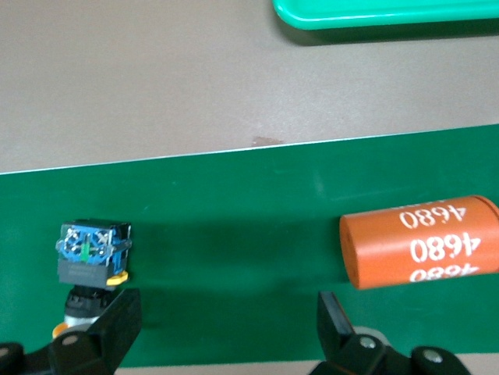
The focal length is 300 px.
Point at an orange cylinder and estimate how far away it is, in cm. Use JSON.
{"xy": [446, 238], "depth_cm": 15.7}
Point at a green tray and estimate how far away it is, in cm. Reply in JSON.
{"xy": [307, 15], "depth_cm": 24.0}
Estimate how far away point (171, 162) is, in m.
0.20
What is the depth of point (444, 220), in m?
0.16
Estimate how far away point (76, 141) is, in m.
0.29
